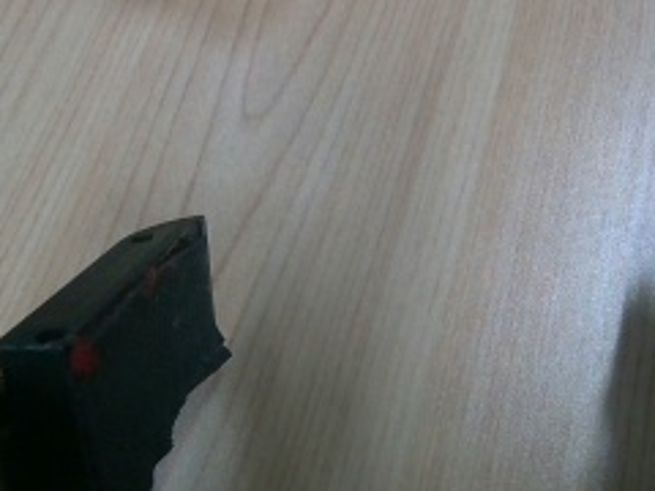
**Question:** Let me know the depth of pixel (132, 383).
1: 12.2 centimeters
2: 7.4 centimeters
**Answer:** 2

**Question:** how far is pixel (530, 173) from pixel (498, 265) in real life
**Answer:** 2.0 centimeters

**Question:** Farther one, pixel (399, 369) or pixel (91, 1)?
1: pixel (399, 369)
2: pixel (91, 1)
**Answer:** 2

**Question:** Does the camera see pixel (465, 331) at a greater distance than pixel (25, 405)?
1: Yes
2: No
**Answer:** 1

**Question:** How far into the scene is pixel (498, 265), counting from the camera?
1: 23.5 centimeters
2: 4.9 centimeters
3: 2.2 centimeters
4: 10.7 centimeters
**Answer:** 4

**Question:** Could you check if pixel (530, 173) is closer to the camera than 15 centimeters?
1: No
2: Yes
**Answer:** 2

